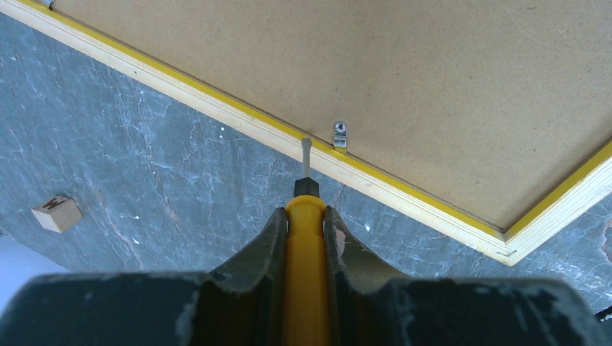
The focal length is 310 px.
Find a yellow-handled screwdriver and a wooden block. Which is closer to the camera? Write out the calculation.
Yellow-handled screwdriver: at (307, 304), depth ~ 8.7 cm
Wooden block: at (58, 214), depth ~ 35.5 cm
Depths: 8.7 < 35.5
Answer: yellow-handled screwdriver
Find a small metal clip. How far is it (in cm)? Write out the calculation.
Location: (338, 126)
Edges: (340, 122), (340, 151)
Apparent size = 151 - 122 = 29 px
True size ~ 1.9 cm
Depth = focal length * true size / apparent size = 310 * 1.9 / 29 = 20.3 cm
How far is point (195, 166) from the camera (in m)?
0.27
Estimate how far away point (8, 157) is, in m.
0.37
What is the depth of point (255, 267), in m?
0.08
